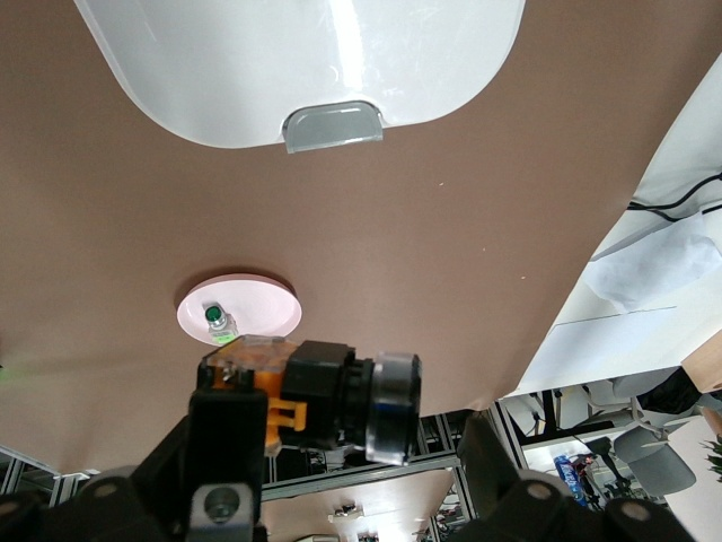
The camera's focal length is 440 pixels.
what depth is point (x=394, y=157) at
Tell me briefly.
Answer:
About 0.497 m from the camera.
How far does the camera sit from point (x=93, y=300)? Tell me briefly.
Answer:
Point (x=93, y=300) sits about 0.598 m away.
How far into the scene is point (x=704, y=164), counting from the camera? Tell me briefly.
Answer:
0.604 m or so.
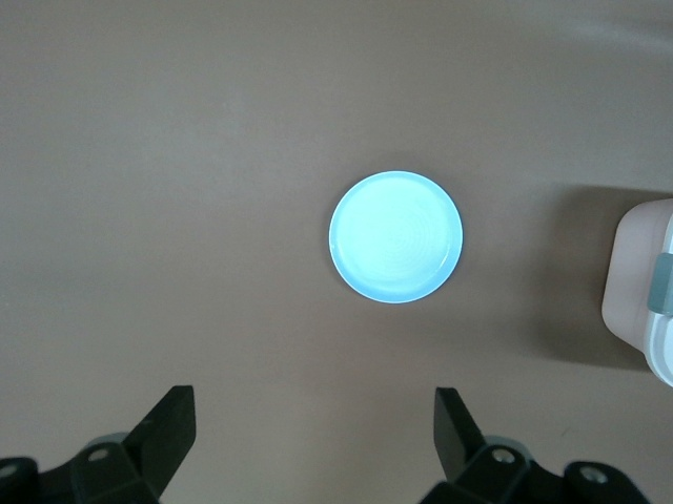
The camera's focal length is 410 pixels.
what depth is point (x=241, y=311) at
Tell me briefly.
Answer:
About 0.614 m from the camera.
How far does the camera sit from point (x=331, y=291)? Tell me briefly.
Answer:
Point (x=331, y=291) sits about 0.604 m away.
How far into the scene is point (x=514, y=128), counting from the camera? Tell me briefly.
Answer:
0.563 m or so.
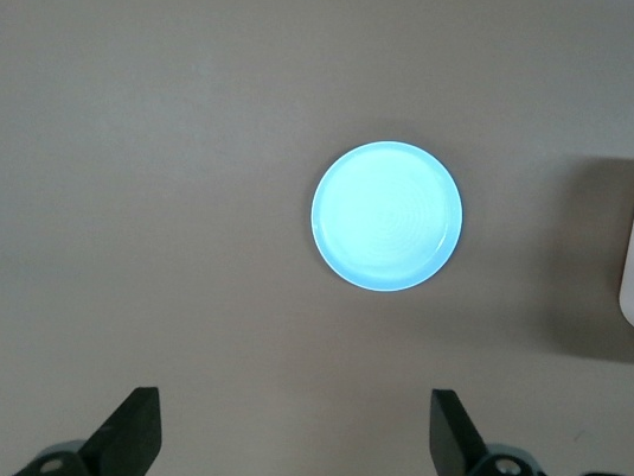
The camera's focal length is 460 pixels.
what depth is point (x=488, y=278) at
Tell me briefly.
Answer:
About 0.588 m from the camera.
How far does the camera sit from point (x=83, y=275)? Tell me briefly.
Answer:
Point (x=83, y=275) sits about 0.623 m away.
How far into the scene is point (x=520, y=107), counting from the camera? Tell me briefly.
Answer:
0.561 m or so.
